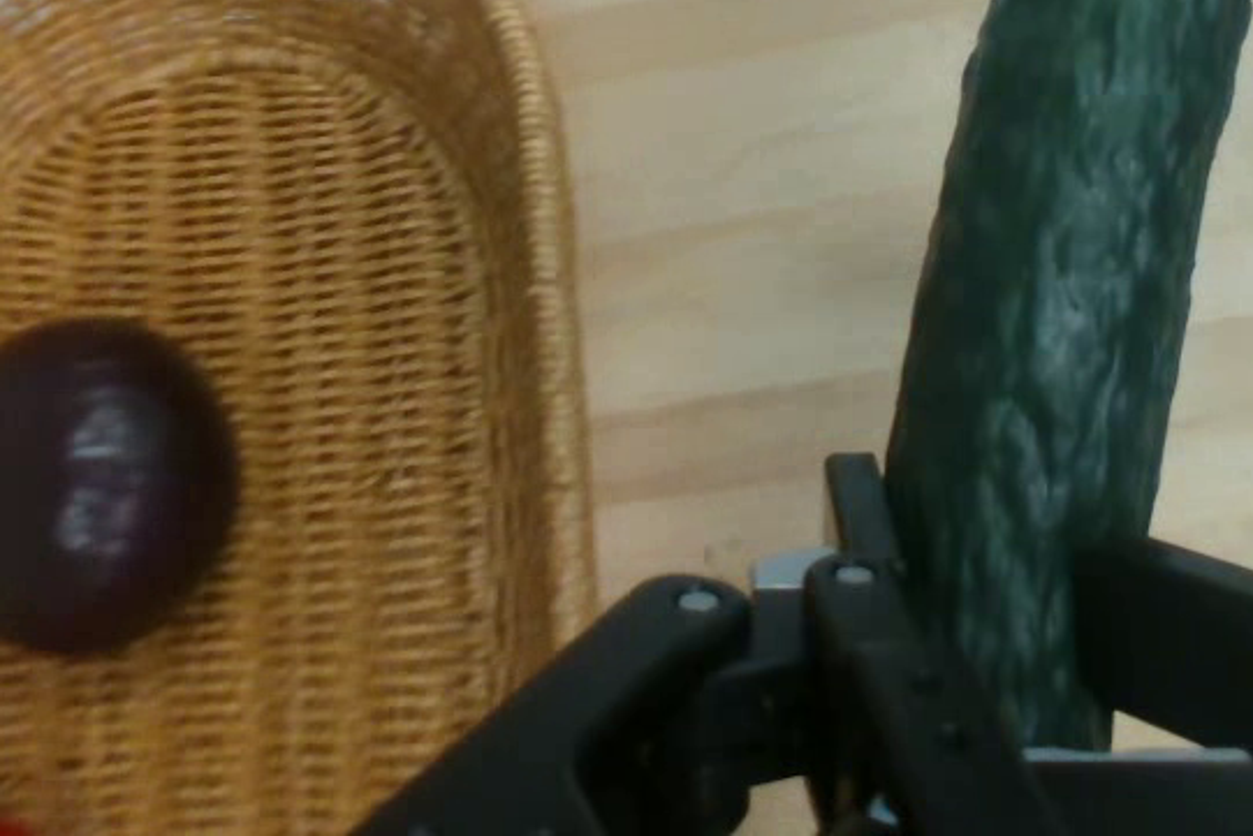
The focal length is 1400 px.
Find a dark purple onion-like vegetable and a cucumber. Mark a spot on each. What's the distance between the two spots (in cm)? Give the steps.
Dark purple onion-like vegetable: pixel (105, 480), depth ≈ 32.6 cm
Cucumber: pixel (1089, 258), depth ≈ 15.9 cm
Difference across the image ≈ 19.2 cm
Depth difference = 32.6 - 15.9 = 16.7 cm
Total distance = sqrt(difference across the image^2 + depth difference^2) = sqrt(19.2^2 + 16.7^2) = 25.4 cm
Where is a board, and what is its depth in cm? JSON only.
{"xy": [742, 302], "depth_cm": 37.0}
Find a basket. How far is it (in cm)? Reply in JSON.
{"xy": [327, 140], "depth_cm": 39.9}
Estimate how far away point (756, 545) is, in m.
0.353
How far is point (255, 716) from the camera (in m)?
0.358
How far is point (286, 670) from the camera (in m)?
0.361
